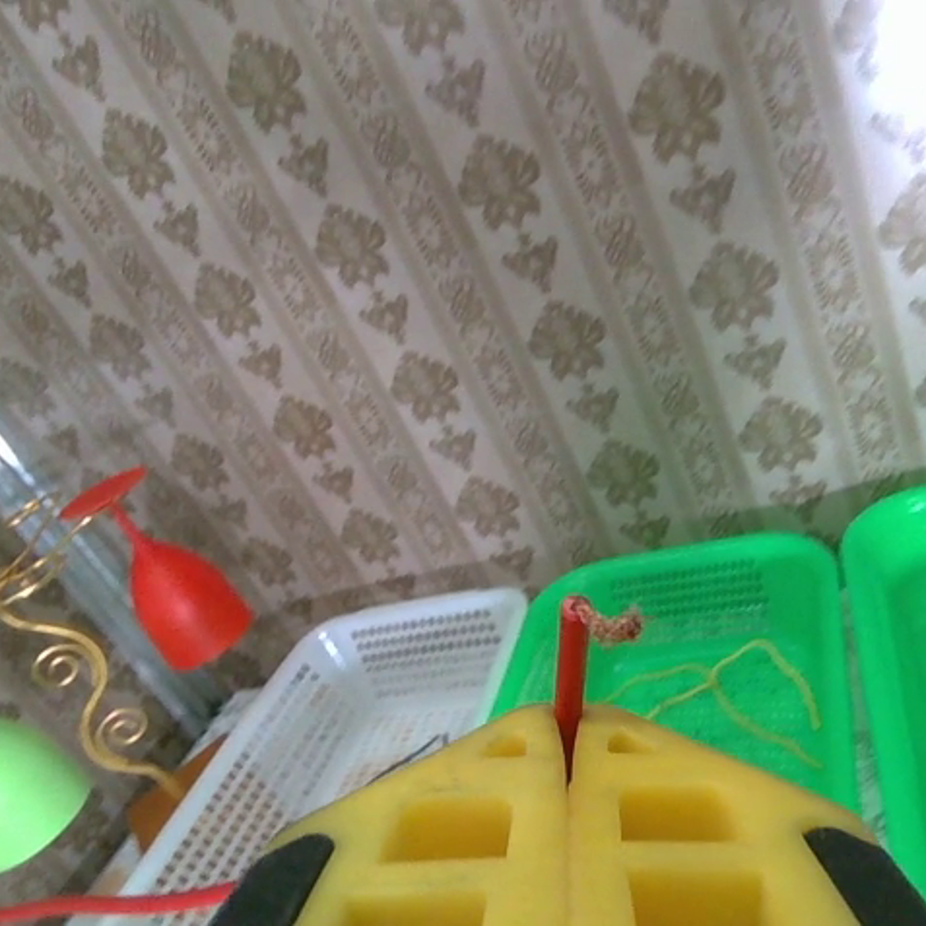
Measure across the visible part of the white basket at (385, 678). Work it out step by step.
True span ~ 33.7 cm
Edges: (165, 824), (524, 596)
Span in the image = sqrt((524 - 165)**2 + (824 - 596)**2) = 425 px
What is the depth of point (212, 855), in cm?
60.6
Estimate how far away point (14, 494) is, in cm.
82.0
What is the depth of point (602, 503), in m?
0.706
